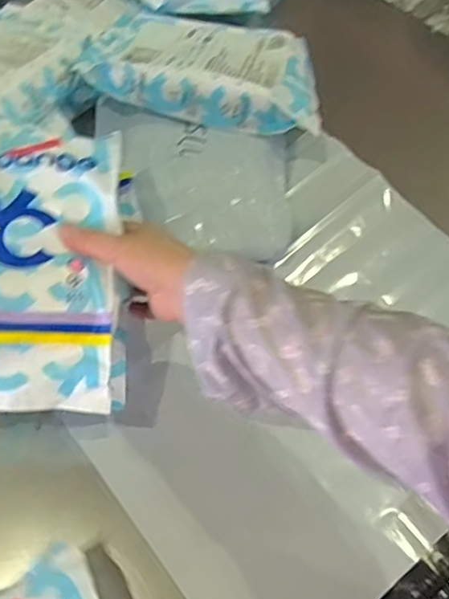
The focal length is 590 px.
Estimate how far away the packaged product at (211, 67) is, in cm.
69.9
